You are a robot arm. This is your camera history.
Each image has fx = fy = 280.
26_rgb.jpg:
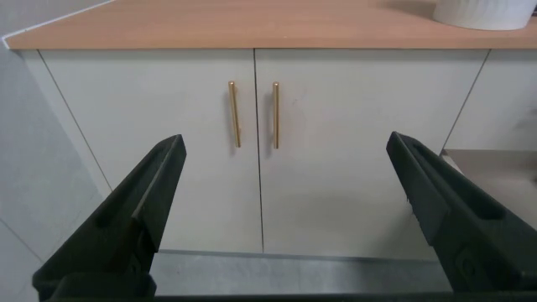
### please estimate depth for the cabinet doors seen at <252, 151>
Roughly 62.0 centimetres.

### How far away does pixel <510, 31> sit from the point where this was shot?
Roughly 45.8 centimetres.

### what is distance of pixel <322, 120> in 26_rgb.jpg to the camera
Roughly 56.2 centimetres.

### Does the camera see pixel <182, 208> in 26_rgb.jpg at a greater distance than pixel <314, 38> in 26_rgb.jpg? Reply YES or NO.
YES.

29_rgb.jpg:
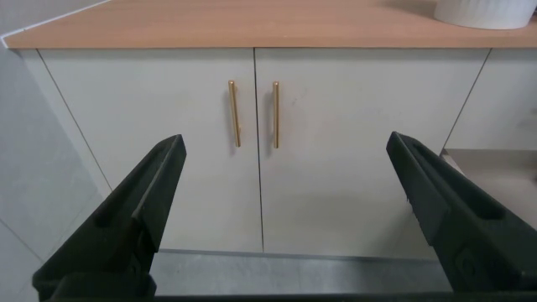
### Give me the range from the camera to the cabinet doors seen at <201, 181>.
Roughly 68.7 centimetres.

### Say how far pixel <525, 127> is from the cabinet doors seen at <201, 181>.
Roughly 71.4 centimetres.

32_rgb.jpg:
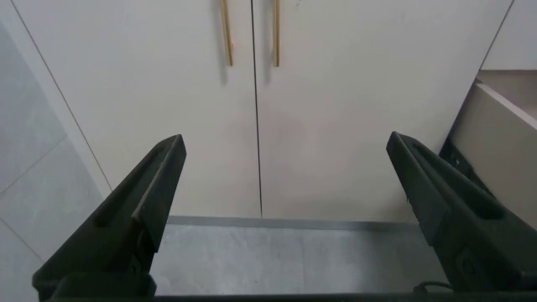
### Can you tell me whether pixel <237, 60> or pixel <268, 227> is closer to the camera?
Pixel <237, 60>.

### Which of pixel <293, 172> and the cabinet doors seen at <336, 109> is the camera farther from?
Pixel <293, 172>.

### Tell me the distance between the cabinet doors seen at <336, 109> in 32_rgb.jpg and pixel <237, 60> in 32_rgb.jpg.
Roughly 21.7 centimetres.

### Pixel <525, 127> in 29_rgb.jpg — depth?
Roughly 55.1 centimetres.

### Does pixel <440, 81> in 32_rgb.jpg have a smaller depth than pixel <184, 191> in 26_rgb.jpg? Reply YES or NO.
YES.

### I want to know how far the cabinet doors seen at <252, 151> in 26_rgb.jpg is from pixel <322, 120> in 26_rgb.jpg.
Roughly 17.0 centimetres.

